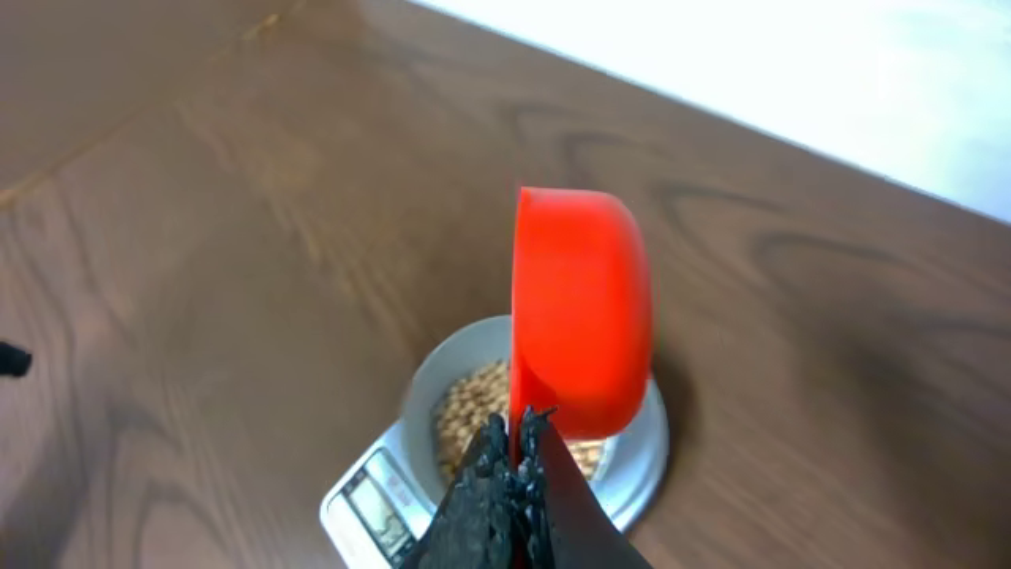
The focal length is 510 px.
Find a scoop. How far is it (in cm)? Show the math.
Location: (580, 274)
Edges: (579, 438), (583, 192)
Size in the image = sqrt((583 - 579)**2 + (438 - 192)**2) = 246 px
Actual size ~ 5.5 cm
Depth = focal length * actual size / size in the image = 510 * 5.5 / 246 = 11.4 cm
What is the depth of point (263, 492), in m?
0.377
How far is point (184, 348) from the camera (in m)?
0.475
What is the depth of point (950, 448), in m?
0.286
